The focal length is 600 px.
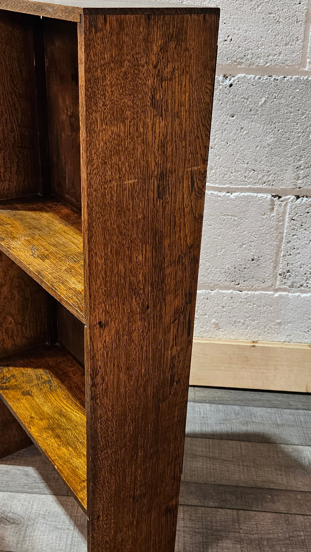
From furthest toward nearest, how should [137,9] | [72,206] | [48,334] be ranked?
[48,334]
[72,206]
[137,9]

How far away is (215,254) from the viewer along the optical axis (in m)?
1.74

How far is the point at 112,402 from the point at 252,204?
0.86 m

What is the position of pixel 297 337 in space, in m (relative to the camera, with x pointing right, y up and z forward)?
(0.43, -0.19, 1.85)

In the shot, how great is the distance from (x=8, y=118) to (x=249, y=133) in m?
0.63

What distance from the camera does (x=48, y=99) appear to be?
1.33 m

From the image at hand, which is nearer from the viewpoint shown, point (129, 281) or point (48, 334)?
point (129, 281)

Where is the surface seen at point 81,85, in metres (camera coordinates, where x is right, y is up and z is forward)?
(-0.09, 0.24, 0.78)

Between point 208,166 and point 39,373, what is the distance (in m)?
0.72

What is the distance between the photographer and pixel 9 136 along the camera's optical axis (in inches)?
52.8

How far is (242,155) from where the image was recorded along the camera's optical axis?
64.0 inches

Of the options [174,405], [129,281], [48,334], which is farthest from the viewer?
[48,334]

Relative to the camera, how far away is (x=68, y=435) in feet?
4.20

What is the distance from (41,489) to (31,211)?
0.71m

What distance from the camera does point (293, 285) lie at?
1.77 metres

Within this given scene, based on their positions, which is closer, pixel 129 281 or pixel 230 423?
pixel 129 281

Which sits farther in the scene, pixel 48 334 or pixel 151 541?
pixel 48 334

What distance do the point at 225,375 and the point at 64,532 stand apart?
2.42 ft

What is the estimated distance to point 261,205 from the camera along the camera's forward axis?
1673 mm

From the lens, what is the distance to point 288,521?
1454 millimetres

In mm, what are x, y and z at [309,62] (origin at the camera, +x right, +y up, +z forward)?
(385, 534, 1532)

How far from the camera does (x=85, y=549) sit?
136 centimetres

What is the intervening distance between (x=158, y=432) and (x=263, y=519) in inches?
21.4
